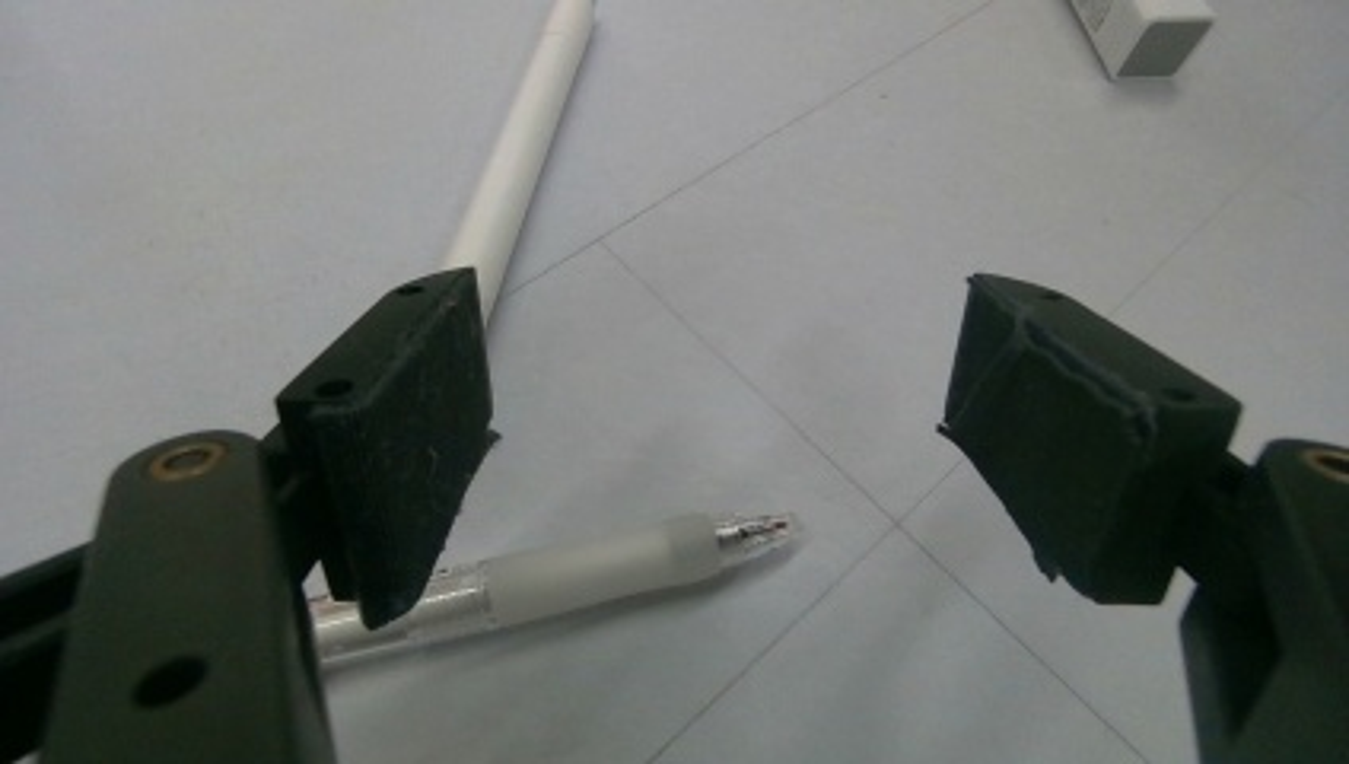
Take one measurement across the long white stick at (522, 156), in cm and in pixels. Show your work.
Actual size ≈ 1.2 cm
Edges: (495, 147), (543, 164)
Size in pixels = √((543 - 495)² + (164 - 147)²) = 51 px
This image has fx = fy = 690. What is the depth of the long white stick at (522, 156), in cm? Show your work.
Distance = focal length × actual size / size in pixels = 690 × 1.2 / 51 = 16.2 cm
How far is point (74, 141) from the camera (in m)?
0.181
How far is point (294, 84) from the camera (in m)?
0.195
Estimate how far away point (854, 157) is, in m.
0.180
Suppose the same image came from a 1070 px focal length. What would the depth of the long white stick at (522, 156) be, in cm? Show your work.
Distance = focal length × actual size / size in pixels = 1070 × 1.2 / 51 = 25.2 cm
